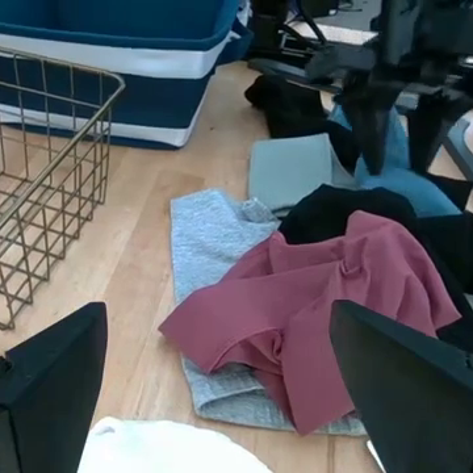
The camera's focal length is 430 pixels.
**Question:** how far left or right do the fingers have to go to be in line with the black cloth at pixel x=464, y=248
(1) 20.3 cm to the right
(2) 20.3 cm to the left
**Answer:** 1

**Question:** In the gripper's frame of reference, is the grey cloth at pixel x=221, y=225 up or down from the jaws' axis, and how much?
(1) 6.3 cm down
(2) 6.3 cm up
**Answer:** 1

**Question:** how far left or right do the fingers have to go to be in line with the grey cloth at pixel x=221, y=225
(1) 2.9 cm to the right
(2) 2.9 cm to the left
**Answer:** 1

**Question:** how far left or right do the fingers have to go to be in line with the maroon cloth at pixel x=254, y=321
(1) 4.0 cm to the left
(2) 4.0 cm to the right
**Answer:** 2

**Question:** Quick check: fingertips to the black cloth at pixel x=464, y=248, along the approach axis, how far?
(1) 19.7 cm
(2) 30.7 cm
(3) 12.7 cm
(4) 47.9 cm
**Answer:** 1

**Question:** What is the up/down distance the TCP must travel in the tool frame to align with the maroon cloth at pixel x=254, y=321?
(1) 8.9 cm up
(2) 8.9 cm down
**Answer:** 2

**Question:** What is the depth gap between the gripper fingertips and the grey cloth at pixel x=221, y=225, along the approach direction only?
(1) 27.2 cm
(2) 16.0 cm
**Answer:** 1

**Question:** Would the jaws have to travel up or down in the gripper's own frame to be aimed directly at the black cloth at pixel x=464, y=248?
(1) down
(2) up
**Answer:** 1

